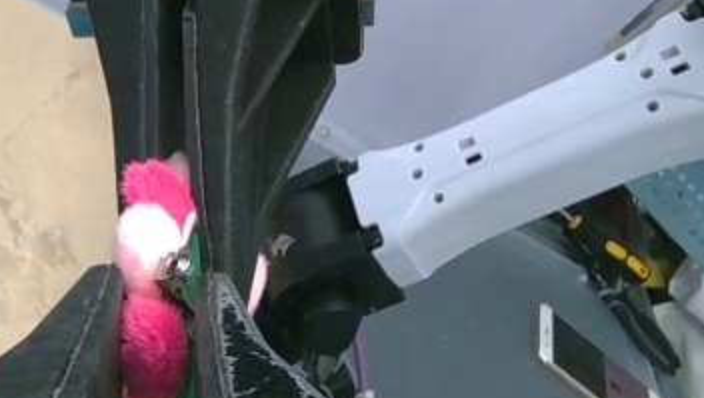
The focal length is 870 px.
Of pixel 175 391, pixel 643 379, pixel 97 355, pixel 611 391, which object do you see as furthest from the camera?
pixel 643 379

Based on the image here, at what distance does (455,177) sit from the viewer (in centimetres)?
46.6

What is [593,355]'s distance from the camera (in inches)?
34.40

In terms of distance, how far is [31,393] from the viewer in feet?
0.282

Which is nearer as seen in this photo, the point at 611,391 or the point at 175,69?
the point at 175,69

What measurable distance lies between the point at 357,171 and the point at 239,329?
0.378 metres

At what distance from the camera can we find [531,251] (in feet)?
3.058

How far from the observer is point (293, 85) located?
0.198 m

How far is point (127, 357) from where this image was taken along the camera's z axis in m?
0.132

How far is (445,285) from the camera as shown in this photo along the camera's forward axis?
0.784 m

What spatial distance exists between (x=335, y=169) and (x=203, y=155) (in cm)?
33.3

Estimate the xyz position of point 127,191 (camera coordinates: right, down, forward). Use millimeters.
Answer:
(-40, -1, 150)

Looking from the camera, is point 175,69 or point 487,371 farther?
point 487,371

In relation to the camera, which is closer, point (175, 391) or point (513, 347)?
point (175, 391)

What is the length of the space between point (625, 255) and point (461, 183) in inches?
24.22

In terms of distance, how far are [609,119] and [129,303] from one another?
355 mm

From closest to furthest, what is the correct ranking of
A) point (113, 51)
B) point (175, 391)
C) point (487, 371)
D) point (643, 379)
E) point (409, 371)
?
point (175, 391), point (113, 51), point (409, 371), point (487, 371), point (643, 379)

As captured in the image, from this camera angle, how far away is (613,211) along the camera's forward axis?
3.665 feet

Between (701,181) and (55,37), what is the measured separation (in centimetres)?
73.9

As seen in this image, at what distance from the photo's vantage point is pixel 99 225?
21.95 inches

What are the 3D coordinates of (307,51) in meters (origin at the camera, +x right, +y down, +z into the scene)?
(-0.011, -0.035, 0.203)

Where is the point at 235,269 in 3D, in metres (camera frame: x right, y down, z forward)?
(-0.022, 0.013, 0.160)

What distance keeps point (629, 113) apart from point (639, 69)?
2.3 cm
